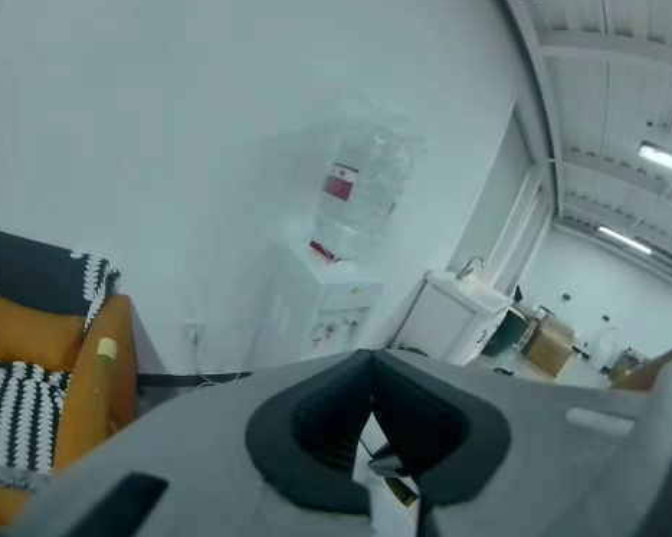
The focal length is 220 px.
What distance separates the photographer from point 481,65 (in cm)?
80.3

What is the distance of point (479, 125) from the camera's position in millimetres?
1046

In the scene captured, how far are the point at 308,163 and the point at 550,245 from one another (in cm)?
643.9

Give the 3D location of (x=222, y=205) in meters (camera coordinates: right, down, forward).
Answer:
(-0.378, -0.199, 0.671)

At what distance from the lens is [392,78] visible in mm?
672

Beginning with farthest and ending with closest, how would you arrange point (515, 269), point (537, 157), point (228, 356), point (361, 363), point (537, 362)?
point (515, 269), point (537, 362), point (537, 157), point (228, 356), point (361, 363)

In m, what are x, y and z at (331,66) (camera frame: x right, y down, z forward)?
(-0.041, -0.687, 0.572)

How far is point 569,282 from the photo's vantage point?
11.798 feet

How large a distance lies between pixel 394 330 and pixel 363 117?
1.457 m

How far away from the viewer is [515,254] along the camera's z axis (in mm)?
3042

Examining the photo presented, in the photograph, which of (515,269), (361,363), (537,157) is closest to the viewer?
(361,363)

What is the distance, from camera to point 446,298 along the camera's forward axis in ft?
4.453

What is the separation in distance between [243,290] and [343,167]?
60.1 centimetres

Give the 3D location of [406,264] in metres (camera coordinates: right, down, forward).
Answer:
(0.433, -0.023, 1.292)

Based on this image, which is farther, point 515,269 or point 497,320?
point 515,269

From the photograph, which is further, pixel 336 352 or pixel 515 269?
pixel 515 269

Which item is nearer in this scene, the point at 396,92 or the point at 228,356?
the point at 396,92

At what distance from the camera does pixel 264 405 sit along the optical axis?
7.1cm

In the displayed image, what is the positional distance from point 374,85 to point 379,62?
10.0cm

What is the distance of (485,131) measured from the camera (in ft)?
3.611

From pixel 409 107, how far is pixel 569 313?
633.7 cm

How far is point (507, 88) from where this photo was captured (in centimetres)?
100.9

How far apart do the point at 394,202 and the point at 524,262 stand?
186.07 inches
